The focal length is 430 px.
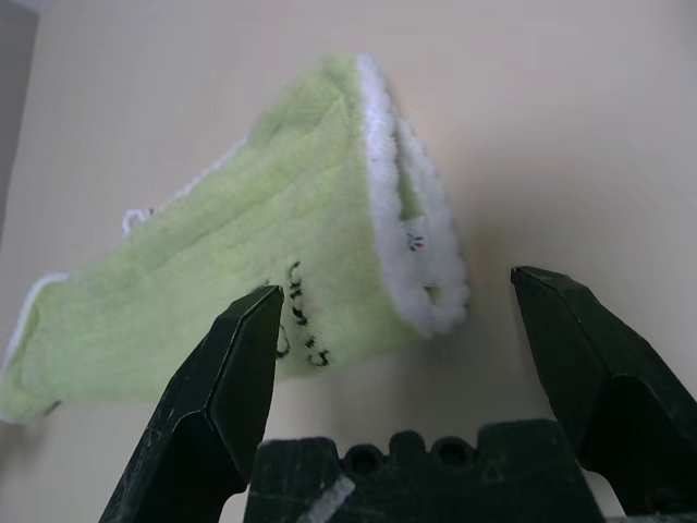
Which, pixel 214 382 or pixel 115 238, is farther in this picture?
pixel 115 238

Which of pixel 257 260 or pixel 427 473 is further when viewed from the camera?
pixel 257 260

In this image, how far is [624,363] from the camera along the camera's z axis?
76 mm

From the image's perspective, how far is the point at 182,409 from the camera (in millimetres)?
78

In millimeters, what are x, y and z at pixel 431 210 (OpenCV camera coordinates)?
(28, -16, 136)

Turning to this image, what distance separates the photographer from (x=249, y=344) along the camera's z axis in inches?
3.99

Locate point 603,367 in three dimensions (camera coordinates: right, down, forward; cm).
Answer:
(4.7, 1.9, 7.7)

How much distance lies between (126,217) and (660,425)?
11.10 inches

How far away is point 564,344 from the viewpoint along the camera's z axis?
92mm

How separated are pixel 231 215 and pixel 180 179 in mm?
67

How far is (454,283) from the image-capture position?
0.130 meters

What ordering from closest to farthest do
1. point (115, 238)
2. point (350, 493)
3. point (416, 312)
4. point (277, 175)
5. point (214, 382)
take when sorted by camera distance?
point (350, 493) < point (214, 382) < point (416, 312) < point (277, 175) < point (115, 238)

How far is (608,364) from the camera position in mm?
77

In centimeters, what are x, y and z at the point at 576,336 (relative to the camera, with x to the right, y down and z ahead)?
(4.8, 1.5, 8.7)

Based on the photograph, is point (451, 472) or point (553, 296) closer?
point (451, 472)

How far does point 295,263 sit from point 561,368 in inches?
3.75

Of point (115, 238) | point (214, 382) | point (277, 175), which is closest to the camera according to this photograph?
point (214, 382)

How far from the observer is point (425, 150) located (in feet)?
0.472

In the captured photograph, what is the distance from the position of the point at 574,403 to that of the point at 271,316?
0.247 ft

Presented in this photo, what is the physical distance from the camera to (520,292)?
11.8cm

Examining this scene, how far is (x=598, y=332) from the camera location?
0.084 meters

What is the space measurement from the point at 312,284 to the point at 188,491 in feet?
0.282

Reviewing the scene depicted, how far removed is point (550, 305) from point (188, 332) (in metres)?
0.152
